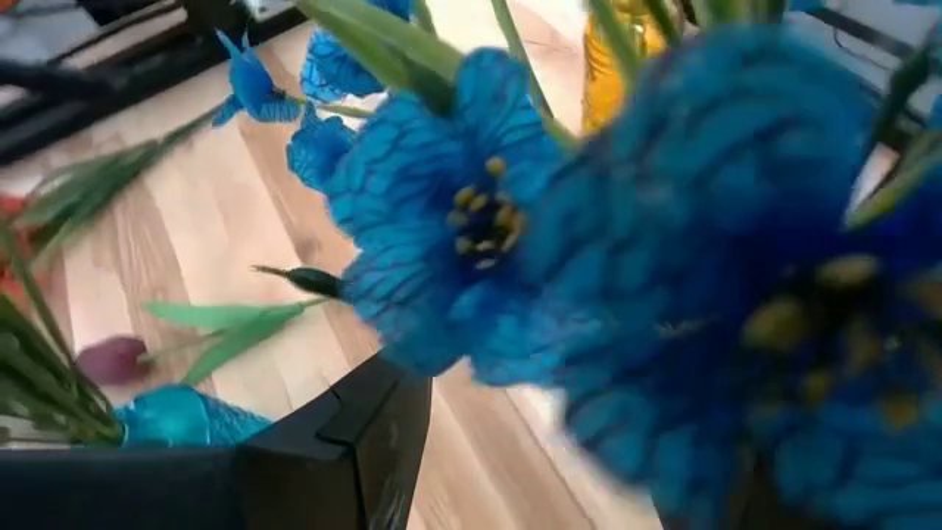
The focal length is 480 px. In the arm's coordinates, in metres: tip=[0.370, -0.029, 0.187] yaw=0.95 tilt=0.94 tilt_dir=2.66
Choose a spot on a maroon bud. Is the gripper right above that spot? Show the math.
Maroon bud: at (109, 361)
Where the gripper would land: (556, 480)
Offset right in the picture: about -0.295 m
Offset up in the picture: about 0.074 m
Picture right, in the arm's axes = (cos(yaw), sin(yaw)) = (cos(0.95), sin(0.95)) = (0.582, 0.813)
Picture up, in the arm's axes = (-sin(yaw), cos(yaw)) = (-0.813, 0.582)
Move = offset right * picture right + offset up * picture up = -0.295 * (0.582, 0.813) + 0.074 * (-0.813, 0.582) = (-0.232, -0.197) m
New position = tip + move = (0.370, -0.029) + (-0.232, -0.197) = (0.138, -0.226) m
Distance to move = sqrt((-0.232)^2 + (-0.197)^2) = 0.304 m
Lined up (within 0.02 m)? 0.304 >= 0.02, so no
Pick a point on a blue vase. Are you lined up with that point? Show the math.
Blue vase: at (171, 418)
Where the gripper would land: (556, 480)
Offset right in the picture: about -0.176 m
Offset up in the picture: about 0.016 m
Picture right, in the arm's axes = (cos(yaw), sin(yaw)) = (cos(0.95), sin(0.95)) = (0.582, 0.813)
Picture up, in the arm's axes = (-sin(yaw), cos(yaw)) = (-0.813, 0.582)
Move = offset right * picture right + offset up * picture up = -0.176 * (0.582, 0.813) + 0.016 * (-0.813, 0.582) = (-0.115, -0.134) m
New position = tip + move = (0.370, -0.029) + (-0.115, -0.134) = (0.255, -0.163) m
Distance to move = sqrt((-0.115)^2 + (-0.134)^2) = 0.177 m
Lined up (within 0.02 m)? 0.177 >= 0.02, so no
